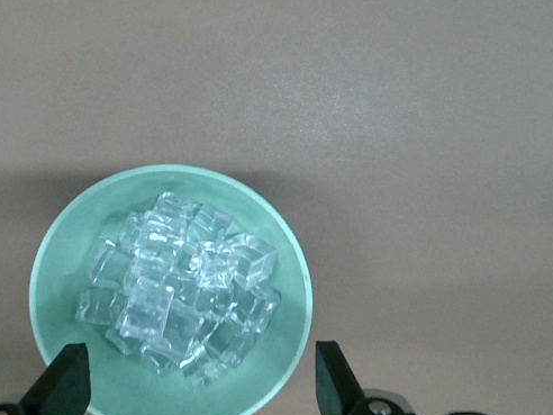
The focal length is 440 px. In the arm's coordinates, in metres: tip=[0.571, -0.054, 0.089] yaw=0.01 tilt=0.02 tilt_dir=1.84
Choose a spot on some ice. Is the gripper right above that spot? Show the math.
Ice: at (178, 289)
Spot straight below the gripper: (210, 297)
Error right in the picture ≈ -0.017 m
Error up in the picture ≈ 0.004 m
Picture right, in the arm's axes = (cos(yaw), sin(yaw)) = (cos(0.01), sin(0.01)) = (1.000, 0.010)
Picture up, in the arm's axes = (-sin(yaw), cos(yaw)) = (-0.010, 1.000)
Move = error right × picture right + error up × picture up = -0.017 × (1.000, 0.010) + 0.004 × (-0.010, 1.000) = (-0.017, 0.004) m
Goal = tip + move = (0.571, -0.054) + (-0.017, 0.004) = (0.554, -0.050) m
Length of the move = √((-0.017)² + 0.004²) = 0.017 m
Lined up (within 0.02 m)? 0.017 < 0.02, so yes
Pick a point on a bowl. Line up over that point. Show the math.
Bowl: at (63, 252)
Spot straight below the gripper: (210, 297)
Error right in the picture ≈ -0.073 m
Error up in the picture ≈ 0.028 m
Picture right, in the arm's axes = (cos(yaw), sin(yaw)) = (cos(0.01), sin(0.01)) = (1.000, 0.010)
Picture up, in the arm's axes = (-sin(yaw), cos(yaw)) = (-0.010, 1.000)
Move = error right × picture right + error up × picture up = -0.073 × (1.000, 0.010) + 0.028 × (-0.010, 1.000) = (-0.073, 0.027) m
Goal = tip + move = (0.571, -0.054) + (-0.073, 0.027) = (0.498, -0.027) m
Length of the move = √((-0.073)² + 0.027²) = 0.078 m
Already lined up (within 0.02 m)? 0.078 ≥ 0.02, so no
